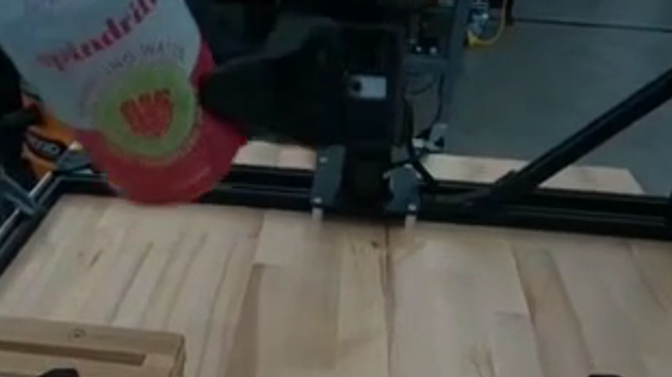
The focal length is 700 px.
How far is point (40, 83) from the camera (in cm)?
25.6
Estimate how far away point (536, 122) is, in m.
3.290
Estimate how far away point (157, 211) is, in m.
0.822
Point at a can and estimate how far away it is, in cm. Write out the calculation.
Position in the image: (102, 46)
Endpoints: (23, 80), (185, 3)
Size in pixels = √((185 - 23)² + (80 - 3)²) = 179 px
Physical size ≈ 6.6 cm
Distance from the camera = focal length × physical size / size in pixels = 700 × 6.6 / 179 = 25.8 cm
